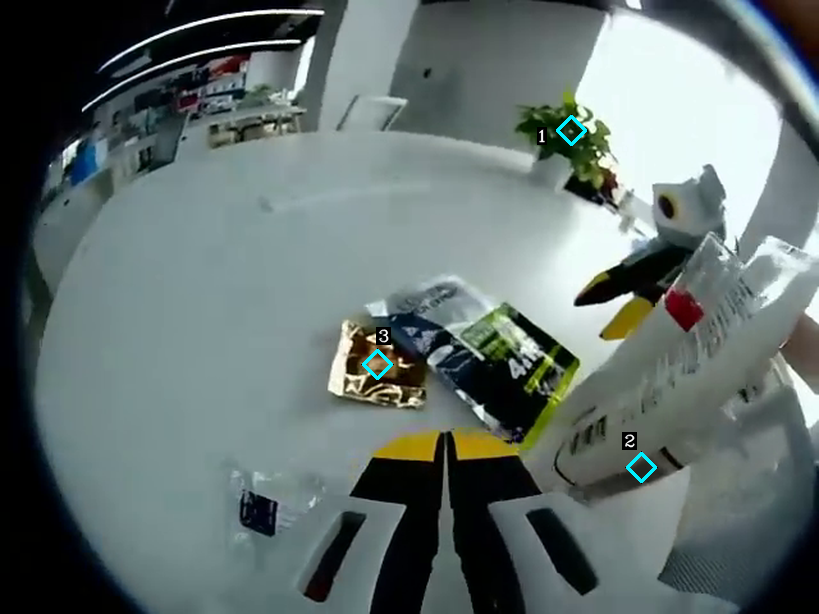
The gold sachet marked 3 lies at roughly 18 cm from the camera.
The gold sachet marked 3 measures 6 cm across.
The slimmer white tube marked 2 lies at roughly 9 cm from the camera.
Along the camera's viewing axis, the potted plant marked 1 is 65 cm out.
